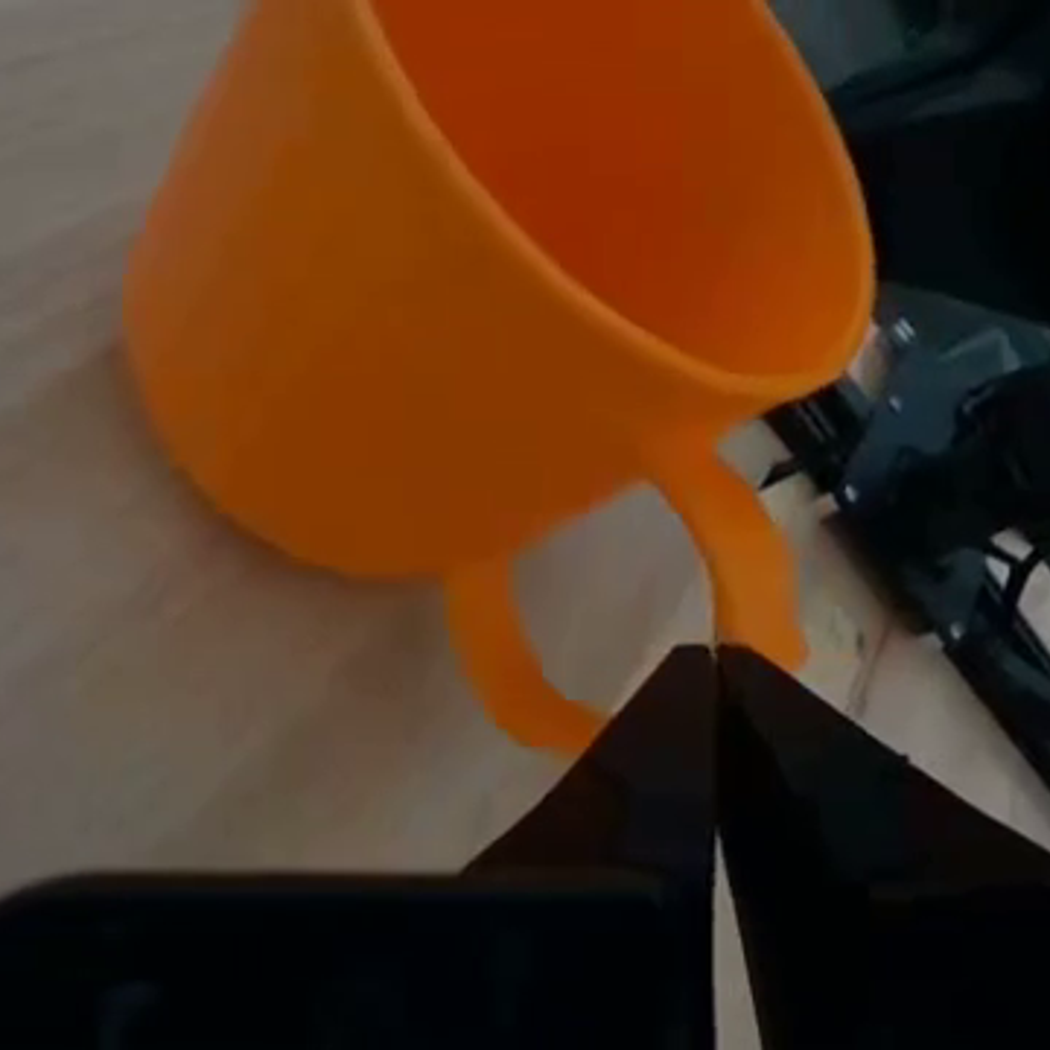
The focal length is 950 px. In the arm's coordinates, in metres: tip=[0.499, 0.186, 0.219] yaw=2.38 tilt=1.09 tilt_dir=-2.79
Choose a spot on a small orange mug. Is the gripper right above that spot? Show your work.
Small orange mug: pixel (503, 263)
Where the gripper would land: (417, 834)
Offset right in the image ≈ -0.042 m (as if seen from straight overhead; perspective puts the point's pixel right of the landing spot)
Offset up in the image ≈ 0.032 m
Image right, in the arm's axes = (cos(yaw), sin(yaw)) = (cos(2.38), sin(2.38)) = (-0.724, 0.690)
Image up, in the arm's axes = (-sin(yaw), cos(yaw)) = (-0.690, -0.724)
Move = offset right × image right + offset up × image up = -0.042 × (-0.724, 0.690) + 0.032 × (-0.690, -0.724) = (0.008, -0.052) m
New position = tip + move = (0.499, 0.186) + (0.008, -0.052) = (0.507, 0.134) m
Length of the move = √(0.008² + (-0.052)²) = 0.053 m
Lined up (within 0.02 m)? 0.053 ≥ 0.02, so no
